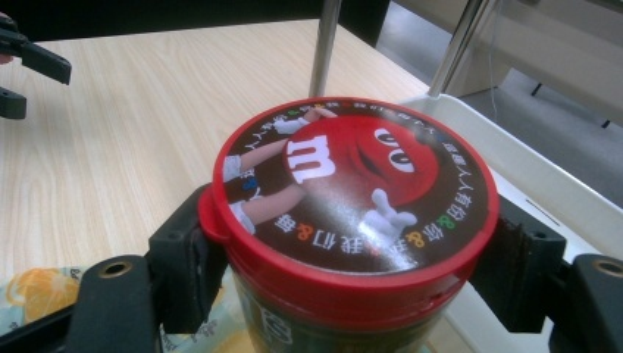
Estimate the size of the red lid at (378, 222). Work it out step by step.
True span ≈ 6.2 cm
Edges: (217, 159), (473, 260)
Span in the image = √((473 − 217)² + (260 − 159)²) = 275 px
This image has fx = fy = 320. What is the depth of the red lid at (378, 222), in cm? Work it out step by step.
Depth = focal length × true span ÷ span in the image = 320 × 6.2 ÷ 275 = 7.2 cm
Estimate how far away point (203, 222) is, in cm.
7.4
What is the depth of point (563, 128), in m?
1.791
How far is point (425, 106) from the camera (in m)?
0.355
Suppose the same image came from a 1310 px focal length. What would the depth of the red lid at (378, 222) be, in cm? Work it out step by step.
Depth = focal length × true span ÷ span in the image = 1310 × 6.2 ÷ 275 = 29.5 cm
